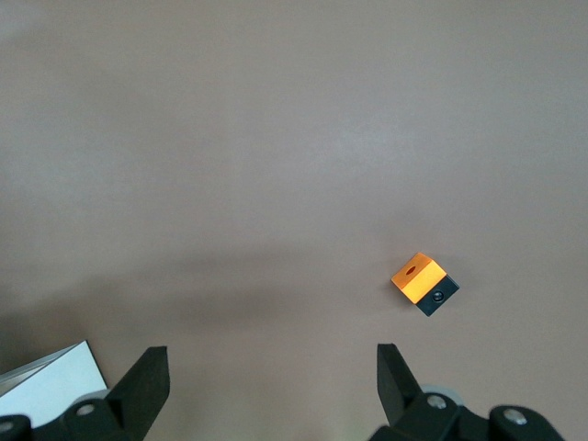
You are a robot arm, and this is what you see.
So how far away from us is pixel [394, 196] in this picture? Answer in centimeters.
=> 63.8 cm
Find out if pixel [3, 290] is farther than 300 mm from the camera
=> Yes
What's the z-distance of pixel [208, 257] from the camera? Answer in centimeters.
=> 65.9 cm
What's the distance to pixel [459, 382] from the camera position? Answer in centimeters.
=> 67.1 cm
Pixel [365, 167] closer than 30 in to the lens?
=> Yes
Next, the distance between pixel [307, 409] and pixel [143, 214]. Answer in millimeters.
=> 484 mm
